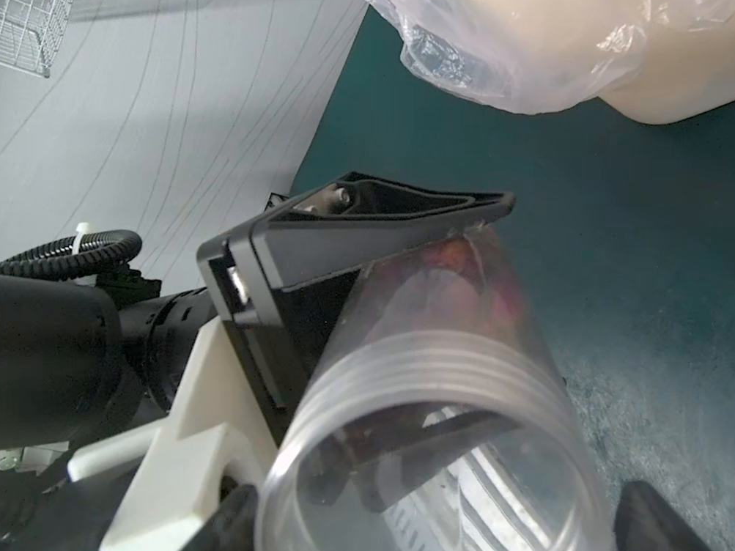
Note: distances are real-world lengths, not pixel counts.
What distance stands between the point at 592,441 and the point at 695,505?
0.251 ft

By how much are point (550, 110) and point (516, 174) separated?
0.216 m

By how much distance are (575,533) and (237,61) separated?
67.8 centimetres

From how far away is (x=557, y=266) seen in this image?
1.344 feet

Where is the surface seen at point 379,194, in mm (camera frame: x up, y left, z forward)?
(29, -6, 187)

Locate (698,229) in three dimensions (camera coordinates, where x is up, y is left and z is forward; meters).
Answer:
(0.031, -0.241, 0.326)

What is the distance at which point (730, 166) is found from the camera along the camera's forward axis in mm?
314

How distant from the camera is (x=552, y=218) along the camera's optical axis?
0.419 meters

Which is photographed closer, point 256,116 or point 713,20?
point 713,20

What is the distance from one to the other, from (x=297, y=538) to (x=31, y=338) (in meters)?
0.122

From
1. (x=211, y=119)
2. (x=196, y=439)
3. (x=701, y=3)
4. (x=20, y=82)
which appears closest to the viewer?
(x=196, y=439)

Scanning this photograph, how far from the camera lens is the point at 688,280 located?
329 millimetres

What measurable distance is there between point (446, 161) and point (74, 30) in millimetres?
426

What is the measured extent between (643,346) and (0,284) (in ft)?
1.212

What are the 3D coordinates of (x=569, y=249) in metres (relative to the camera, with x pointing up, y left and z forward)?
(0.021, -0.175, 0.403)

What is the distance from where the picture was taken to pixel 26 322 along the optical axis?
0.580 feet

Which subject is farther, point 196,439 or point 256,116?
point 256,116

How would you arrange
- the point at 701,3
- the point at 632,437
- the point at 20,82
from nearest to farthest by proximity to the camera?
the point at 701,3
the point at 632,437
the point at 20,82

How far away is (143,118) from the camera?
64.3 cm

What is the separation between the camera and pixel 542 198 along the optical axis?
1.403 feet

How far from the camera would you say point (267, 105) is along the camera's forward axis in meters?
0.713

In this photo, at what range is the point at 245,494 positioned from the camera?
101 millimetres

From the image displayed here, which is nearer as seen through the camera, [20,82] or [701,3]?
[701,3]
